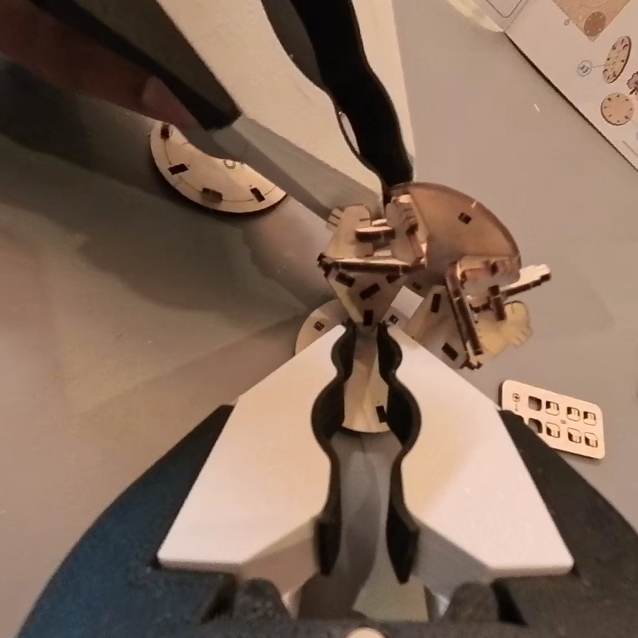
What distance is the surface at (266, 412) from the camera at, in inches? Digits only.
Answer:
3.7
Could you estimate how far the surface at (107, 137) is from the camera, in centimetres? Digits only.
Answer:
17.1
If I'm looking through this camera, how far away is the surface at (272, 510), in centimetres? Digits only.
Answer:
7.0
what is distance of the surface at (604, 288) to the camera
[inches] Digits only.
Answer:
8.3
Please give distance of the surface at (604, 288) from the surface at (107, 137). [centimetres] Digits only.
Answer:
23.4
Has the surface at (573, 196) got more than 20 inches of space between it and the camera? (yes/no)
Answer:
No.
